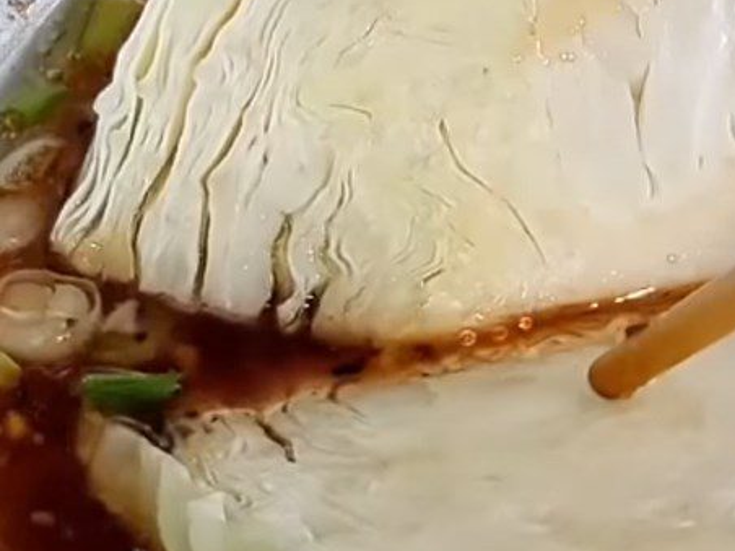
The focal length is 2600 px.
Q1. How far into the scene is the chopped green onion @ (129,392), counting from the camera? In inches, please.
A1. 14.7 inches

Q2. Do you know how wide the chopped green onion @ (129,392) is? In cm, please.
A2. 0.6 centimetres

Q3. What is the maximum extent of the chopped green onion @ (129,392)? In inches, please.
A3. 0.6 inches

